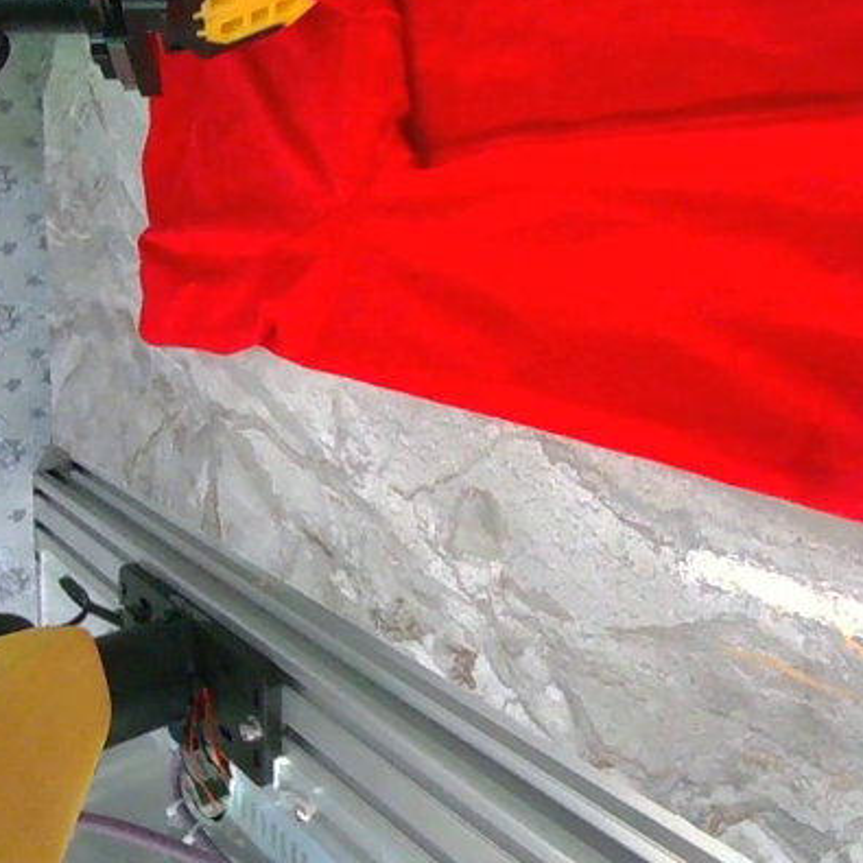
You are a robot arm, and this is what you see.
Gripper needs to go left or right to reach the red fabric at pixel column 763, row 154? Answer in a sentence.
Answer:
For alignment with the red fabric, the direction of travel is right.
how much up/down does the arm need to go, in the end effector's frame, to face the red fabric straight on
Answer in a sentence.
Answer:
In the wrist camera image, the vertical offset of the red fabric from the gripper's pointing line is 0.018 m up.
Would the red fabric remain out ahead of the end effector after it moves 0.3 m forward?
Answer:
no
